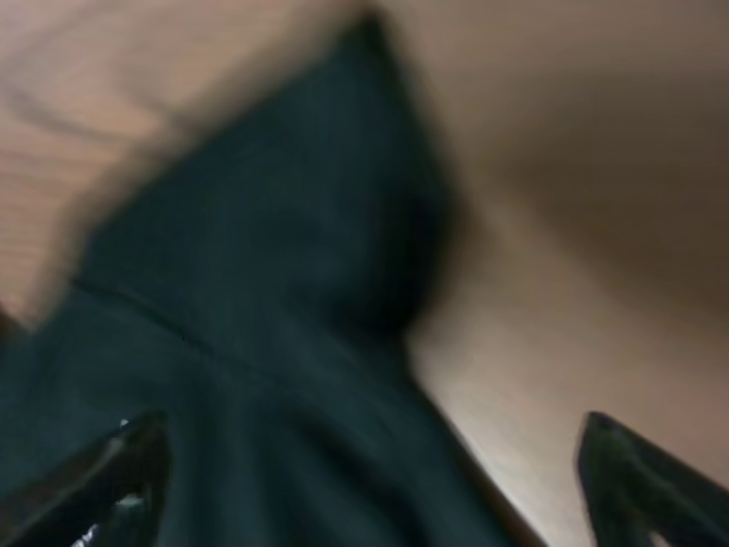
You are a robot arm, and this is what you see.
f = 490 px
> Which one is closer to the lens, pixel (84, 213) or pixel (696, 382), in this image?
Pixel (696, 382).
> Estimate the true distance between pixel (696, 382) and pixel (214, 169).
7.6 in.
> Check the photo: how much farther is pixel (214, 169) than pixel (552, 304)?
2.1 in.
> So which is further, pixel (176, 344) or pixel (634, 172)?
Pixel (176, 344).
